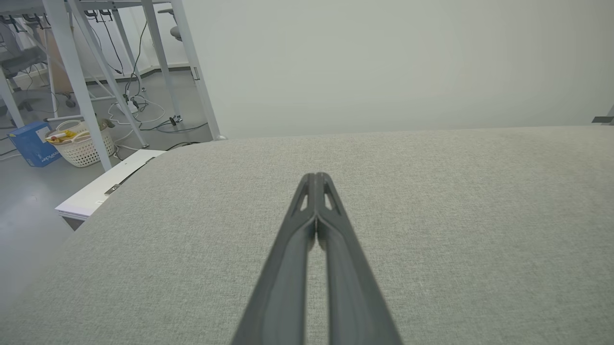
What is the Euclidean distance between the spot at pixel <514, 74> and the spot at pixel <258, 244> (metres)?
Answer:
0.752
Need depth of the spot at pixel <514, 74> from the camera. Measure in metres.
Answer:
0.589
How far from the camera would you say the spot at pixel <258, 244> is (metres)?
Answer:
0.258
